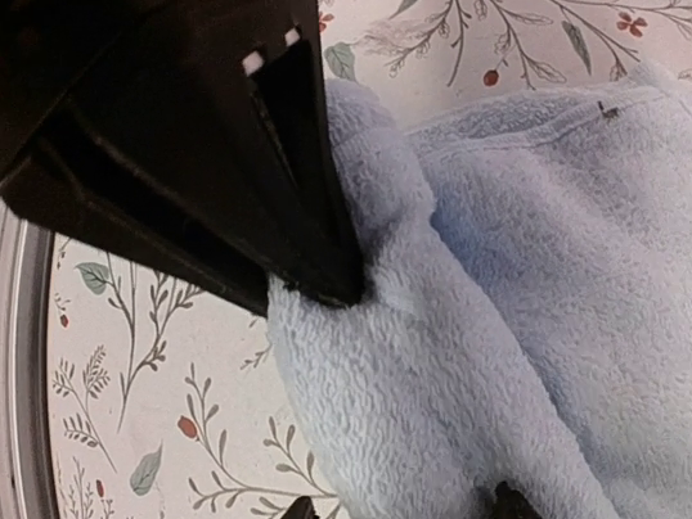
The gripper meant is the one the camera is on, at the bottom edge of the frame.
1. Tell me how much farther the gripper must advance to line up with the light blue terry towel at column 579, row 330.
36mm forward.
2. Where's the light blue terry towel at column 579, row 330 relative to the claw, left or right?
I'm going with right.
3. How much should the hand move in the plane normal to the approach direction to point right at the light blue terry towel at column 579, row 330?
Shift 47mm right and 28mm up.
